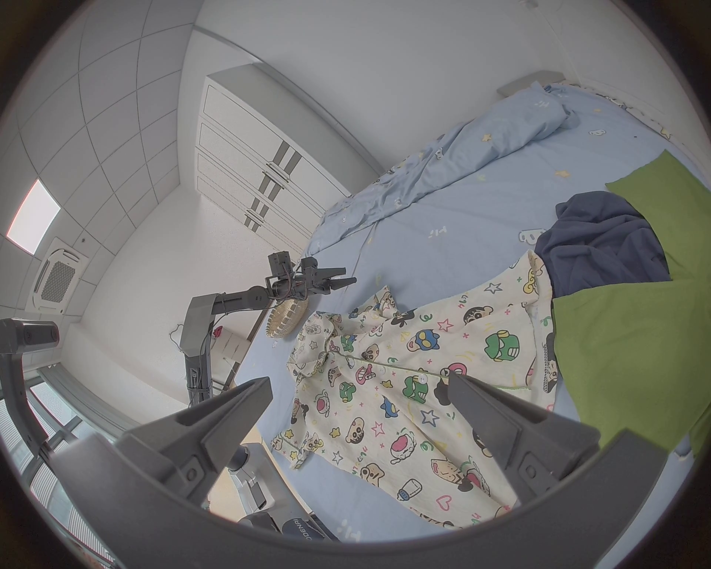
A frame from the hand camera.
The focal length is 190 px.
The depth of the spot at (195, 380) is 318 millimeters.
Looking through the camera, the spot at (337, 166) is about 1336 millimeters away.
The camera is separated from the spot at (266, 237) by 2315 millimeters.
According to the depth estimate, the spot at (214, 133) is 1128 millimeters from the camera.
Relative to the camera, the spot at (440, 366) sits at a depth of 259 millimeters.
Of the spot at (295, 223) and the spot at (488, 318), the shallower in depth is the spot at (488, 318).
